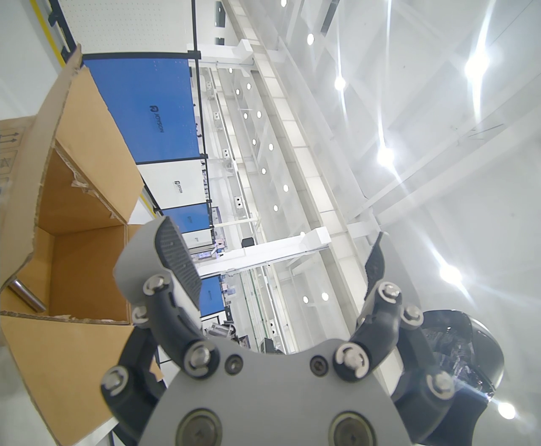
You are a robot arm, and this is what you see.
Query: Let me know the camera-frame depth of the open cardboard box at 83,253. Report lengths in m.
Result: About 0.43 meters.
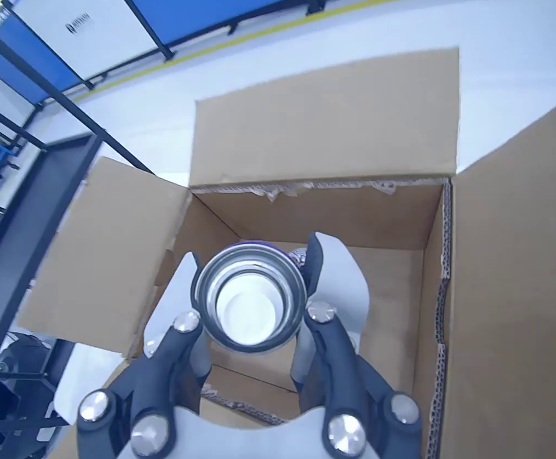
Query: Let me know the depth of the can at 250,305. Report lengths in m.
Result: About 0.09 meters.
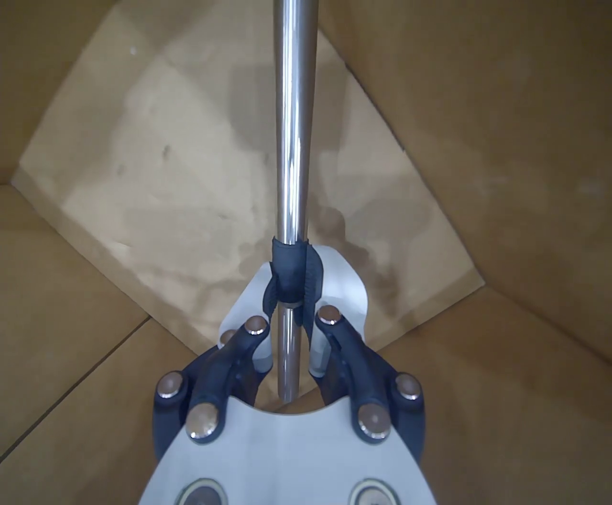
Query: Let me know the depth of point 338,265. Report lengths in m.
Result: About 0.11 meters.
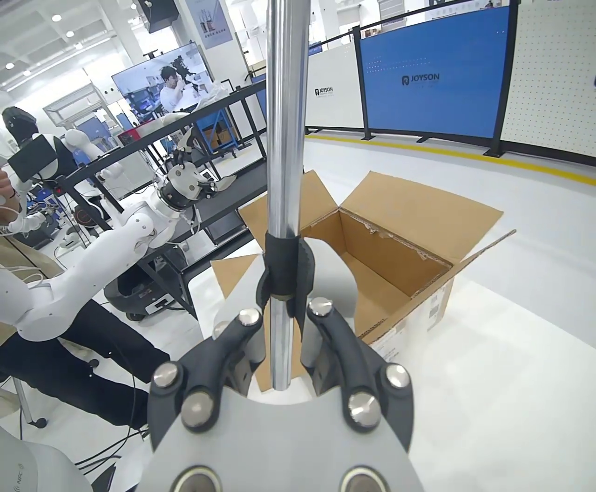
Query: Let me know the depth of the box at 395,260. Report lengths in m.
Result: About 0.48 meters.
